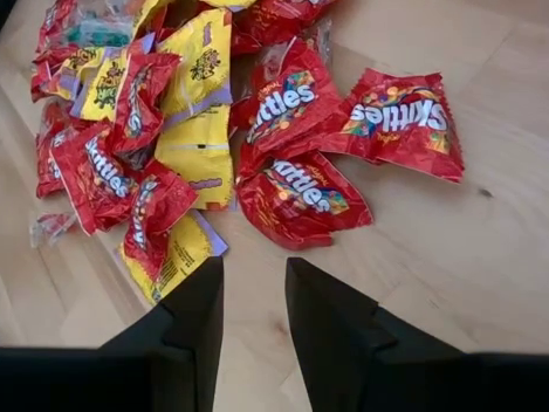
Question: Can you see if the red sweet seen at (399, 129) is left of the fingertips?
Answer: no

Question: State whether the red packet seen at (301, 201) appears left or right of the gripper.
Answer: right

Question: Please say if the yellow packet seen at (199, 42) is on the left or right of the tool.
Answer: left

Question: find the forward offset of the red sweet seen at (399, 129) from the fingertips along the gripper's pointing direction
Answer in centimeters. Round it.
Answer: 10

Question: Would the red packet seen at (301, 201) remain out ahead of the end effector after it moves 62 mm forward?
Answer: yes

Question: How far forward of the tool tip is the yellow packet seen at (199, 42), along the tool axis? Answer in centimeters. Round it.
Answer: 19

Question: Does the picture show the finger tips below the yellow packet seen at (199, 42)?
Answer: yes

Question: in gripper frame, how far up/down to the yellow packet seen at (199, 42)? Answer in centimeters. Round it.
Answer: 7 up

